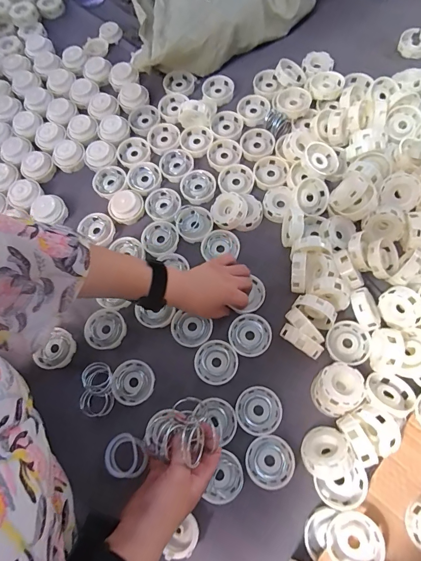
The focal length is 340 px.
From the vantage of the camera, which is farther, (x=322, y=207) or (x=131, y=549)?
(x=322, y=207)

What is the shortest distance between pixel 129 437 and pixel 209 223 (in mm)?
349

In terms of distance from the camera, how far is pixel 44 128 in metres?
0.650

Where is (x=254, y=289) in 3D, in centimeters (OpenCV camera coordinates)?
(6.8, 1.4, 53.1)

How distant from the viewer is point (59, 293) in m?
0.365

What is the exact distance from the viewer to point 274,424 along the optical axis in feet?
1.523

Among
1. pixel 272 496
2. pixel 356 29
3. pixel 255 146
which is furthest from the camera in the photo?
pixel 356 29

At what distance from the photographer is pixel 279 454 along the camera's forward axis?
1.471ft

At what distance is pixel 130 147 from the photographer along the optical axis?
24.89 inches

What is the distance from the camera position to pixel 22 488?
23.4cm

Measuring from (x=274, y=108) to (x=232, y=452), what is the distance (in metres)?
0.556

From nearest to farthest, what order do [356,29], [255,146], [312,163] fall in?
[312,163] < [255,146] < [356,29]

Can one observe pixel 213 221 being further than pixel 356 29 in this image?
No

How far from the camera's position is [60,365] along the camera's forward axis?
516 mm

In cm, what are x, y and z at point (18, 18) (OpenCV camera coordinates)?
(-41.9, -57.3, 74.7)

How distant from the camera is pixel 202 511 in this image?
439mm

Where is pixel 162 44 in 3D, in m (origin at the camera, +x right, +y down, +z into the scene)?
(-0.082, -0.402, 0.583)

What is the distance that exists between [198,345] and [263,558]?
27.2 centimetres

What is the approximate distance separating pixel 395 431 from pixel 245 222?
1.146 feet

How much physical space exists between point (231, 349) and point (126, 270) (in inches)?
7.70

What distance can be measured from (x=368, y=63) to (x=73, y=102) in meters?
0.572

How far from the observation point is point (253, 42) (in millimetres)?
650

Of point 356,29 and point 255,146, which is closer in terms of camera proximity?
point 255,146
